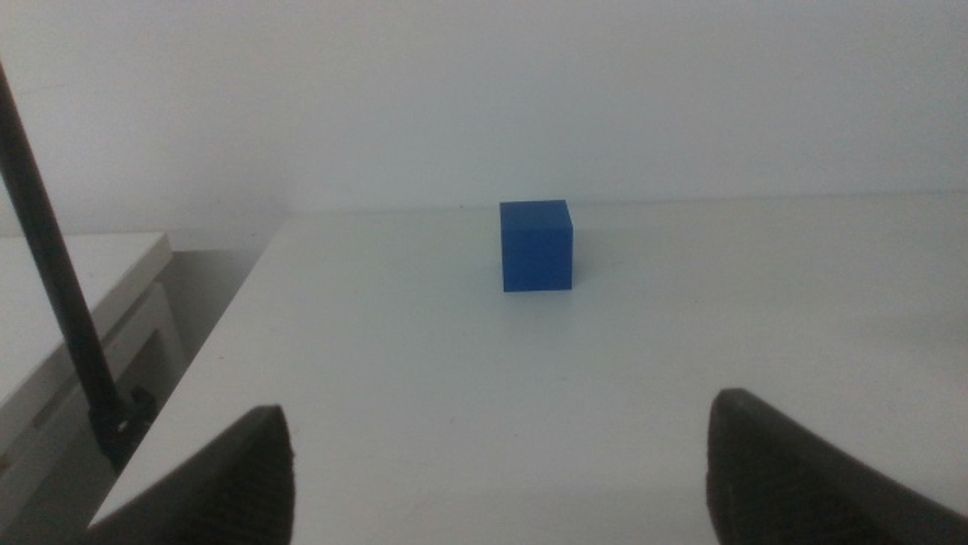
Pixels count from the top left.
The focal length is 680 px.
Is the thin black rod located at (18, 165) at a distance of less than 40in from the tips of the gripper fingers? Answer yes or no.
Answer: Yes.
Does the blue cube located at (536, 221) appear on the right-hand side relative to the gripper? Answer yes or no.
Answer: Yes.
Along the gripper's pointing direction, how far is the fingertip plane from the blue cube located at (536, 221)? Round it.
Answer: 37cm ahead.
